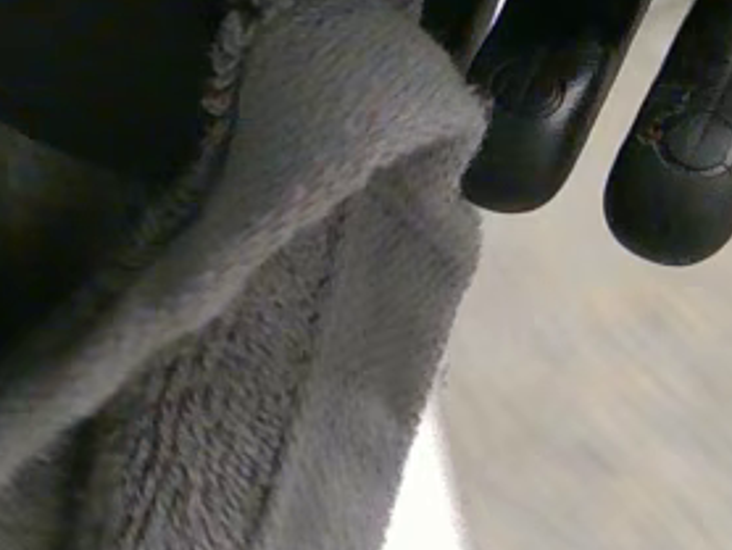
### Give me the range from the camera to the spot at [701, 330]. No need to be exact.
From where the picture was taken, the spot at [701, 330] is about 0.68 m away.

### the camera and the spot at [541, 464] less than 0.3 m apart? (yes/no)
no

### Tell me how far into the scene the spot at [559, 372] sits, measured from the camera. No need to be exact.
The spot at [559, 372] appears at a camera distance of 0.71 m.

